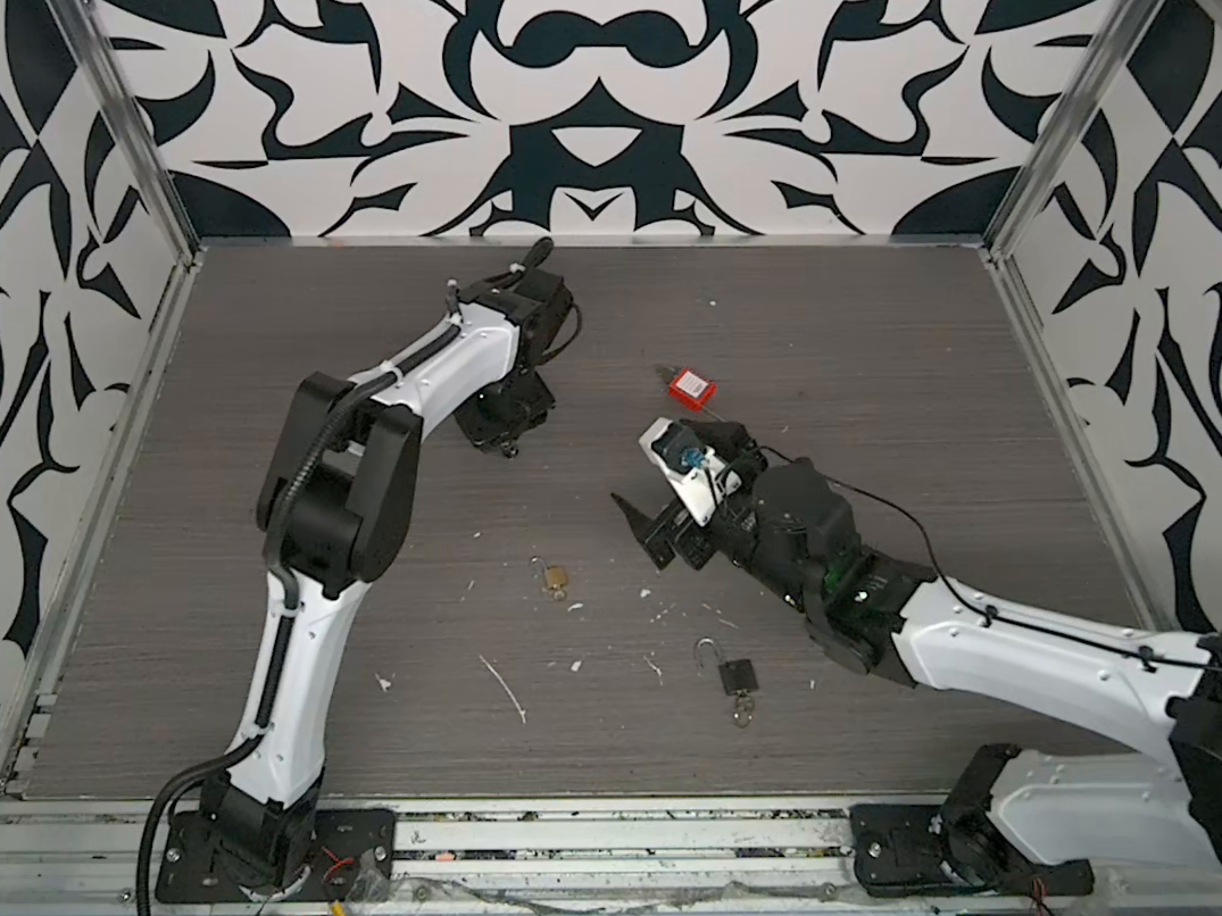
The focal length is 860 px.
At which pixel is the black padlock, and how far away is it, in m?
(740, 680), 0.851 m
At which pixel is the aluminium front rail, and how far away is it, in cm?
(445, 852), 76.3 cm
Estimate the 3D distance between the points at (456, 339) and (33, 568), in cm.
59.5
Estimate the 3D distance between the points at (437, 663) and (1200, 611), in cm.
80.6
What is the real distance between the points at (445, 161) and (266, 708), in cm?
75.2
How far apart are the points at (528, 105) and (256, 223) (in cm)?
44.9
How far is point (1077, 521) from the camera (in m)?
0.985
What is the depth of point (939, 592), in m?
0.603
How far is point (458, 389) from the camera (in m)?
0.690
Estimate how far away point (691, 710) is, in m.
0.843
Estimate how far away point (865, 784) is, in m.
0.798
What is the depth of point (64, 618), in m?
0.930
